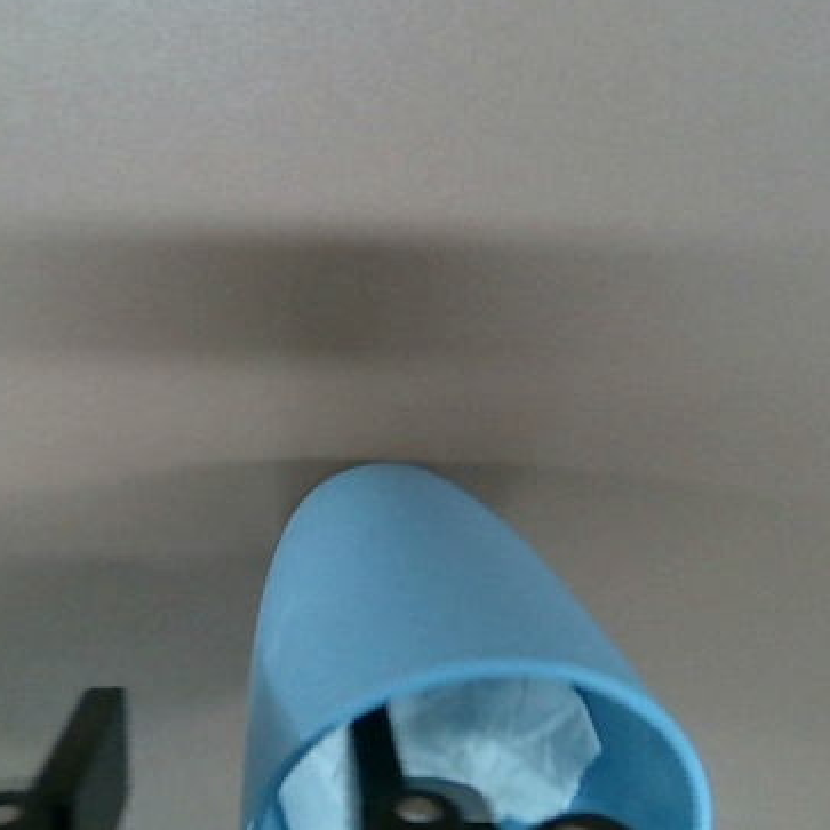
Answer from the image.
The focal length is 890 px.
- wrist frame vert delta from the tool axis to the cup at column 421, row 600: up: 2.9 cm
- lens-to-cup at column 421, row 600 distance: 15.4 cm
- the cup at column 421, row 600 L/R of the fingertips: right
